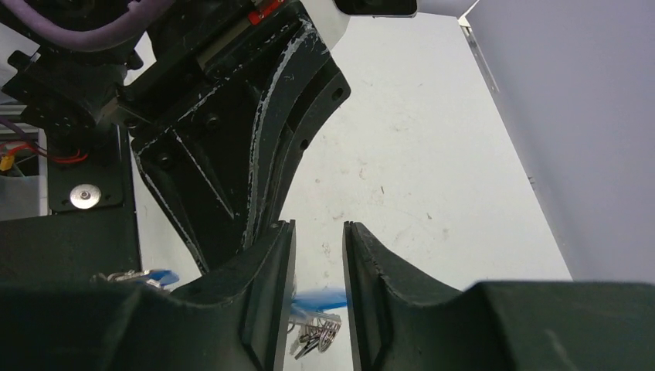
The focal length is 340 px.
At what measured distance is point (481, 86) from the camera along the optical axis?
0.738m

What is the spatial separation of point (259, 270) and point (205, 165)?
7.8cm

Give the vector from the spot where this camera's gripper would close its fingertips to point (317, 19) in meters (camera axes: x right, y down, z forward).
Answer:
(0.000, -0.097, 0.011)

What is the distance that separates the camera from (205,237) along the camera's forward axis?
14.4cm

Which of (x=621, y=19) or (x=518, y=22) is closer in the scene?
(x=621, y=19)

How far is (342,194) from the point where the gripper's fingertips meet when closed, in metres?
0.357

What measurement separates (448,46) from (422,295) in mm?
794

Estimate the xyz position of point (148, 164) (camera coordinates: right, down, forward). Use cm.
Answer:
(-7.9, -0.9, 14.8)

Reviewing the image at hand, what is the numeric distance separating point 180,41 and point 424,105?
0.568m

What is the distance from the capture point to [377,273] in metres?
0.084

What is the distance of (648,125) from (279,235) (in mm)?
690

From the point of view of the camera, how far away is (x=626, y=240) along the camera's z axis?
22.86 inches

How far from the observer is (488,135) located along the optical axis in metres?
0.685

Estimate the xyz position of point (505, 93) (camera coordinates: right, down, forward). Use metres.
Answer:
(0.411, -0.207, 0.757)

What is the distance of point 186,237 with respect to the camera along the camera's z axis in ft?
0.470

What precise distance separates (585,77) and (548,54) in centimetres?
9.0

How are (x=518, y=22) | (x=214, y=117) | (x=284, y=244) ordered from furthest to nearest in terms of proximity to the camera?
(x=518, y=22) → (x=214, y=117) → (x=284, y=244)

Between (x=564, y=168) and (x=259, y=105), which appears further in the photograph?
(x=564, y=168)

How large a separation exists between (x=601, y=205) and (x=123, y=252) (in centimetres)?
77.3

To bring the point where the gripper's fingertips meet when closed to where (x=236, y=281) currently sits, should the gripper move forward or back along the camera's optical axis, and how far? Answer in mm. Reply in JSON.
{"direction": "back", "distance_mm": 72}

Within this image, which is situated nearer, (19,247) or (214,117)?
(214,117)

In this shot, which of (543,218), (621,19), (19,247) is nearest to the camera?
(19,247)

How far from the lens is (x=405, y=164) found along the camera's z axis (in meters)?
0.573

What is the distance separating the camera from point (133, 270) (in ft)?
1.203

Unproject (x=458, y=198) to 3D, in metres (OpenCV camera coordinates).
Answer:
(0.235, 0.023, 0.591)

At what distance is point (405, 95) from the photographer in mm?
634

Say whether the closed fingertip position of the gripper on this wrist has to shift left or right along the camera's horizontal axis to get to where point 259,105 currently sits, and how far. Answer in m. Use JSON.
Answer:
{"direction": "left", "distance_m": 0.023}
